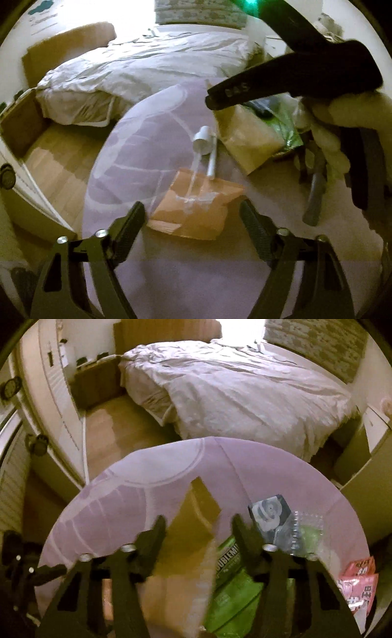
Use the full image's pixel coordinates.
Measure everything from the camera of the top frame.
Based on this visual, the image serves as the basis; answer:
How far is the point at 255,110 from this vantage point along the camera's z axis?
0.672 feet

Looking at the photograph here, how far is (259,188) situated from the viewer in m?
0.152

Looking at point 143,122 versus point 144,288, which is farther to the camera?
point 143,122

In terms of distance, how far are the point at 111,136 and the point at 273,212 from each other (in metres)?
0.219

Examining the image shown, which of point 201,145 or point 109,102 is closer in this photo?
point 201,145

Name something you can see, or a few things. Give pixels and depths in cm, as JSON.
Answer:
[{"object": "orange paper packet", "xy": [193, 209], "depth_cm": 12.3}, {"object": "beige cardboard box", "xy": [250, 138], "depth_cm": 15.2}, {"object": "white pump dispenser", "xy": [204, 145], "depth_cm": 16.4}, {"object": "round lilac table", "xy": [137, 152], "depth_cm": 16.8}]

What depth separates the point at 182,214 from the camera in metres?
0.120

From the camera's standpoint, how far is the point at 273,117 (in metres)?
0.188

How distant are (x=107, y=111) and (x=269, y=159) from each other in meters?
0.681

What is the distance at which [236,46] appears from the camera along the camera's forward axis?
1065 millimetres

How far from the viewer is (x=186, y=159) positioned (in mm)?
169

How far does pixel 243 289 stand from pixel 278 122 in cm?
20.0

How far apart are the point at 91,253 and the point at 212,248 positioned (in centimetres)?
9.3

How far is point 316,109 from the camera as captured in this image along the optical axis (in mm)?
77

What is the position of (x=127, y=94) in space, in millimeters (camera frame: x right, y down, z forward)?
(-234, -247, 461)

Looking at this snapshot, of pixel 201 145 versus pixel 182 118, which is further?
pixel 182 118

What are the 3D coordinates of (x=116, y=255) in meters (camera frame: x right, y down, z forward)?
(-0.042, 0.050, 0.064)

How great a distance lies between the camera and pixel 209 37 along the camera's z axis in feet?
3.981
